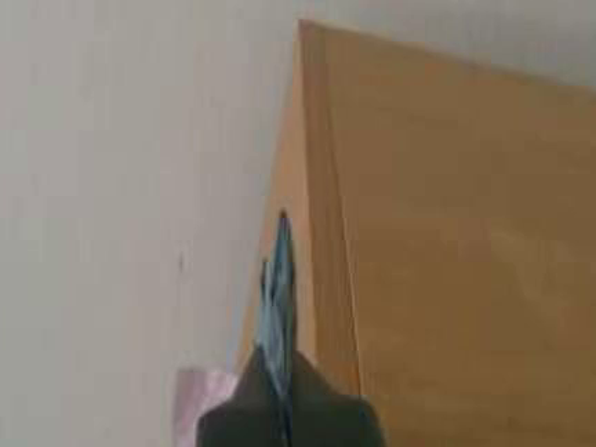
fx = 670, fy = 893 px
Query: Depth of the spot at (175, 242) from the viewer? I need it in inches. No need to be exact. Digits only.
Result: 18
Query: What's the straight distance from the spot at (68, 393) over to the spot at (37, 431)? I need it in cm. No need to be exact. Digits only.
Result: 4
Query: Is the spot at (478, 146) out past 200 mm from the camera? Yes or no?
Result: yes
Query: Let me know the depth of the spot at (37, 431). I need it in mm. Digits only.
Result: 524
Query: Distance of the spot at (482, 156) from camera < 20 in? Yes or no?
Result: yes
